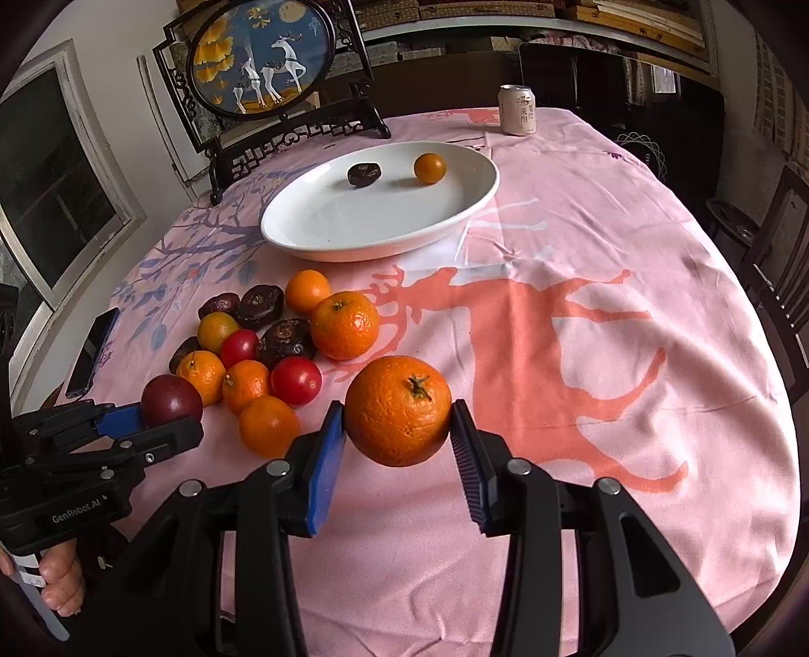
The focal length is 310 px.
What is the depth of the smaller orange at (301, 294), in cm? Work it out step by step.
Physical size ≈ 3.5 cm
Edges: (289, 307), (322, 274)
Size in pixels = √((322 − 289)² + (307 − 274)²) = 47 px
Depth = focal length × physical size / size in pixels = 310 × 3.5 / 47 = 23.1 cm
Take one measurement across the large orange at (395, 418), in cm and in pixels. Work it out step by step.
Physical size ≈ 4.3 cm
Edges: (391, 465), (402, 356)
Size in pixels = √((402 − 391)² + (465 − 356)²) = 110 px
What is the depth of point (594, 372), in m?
0.156
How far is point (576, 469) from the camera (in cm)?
12.5
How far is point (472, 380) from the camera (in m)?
0.175
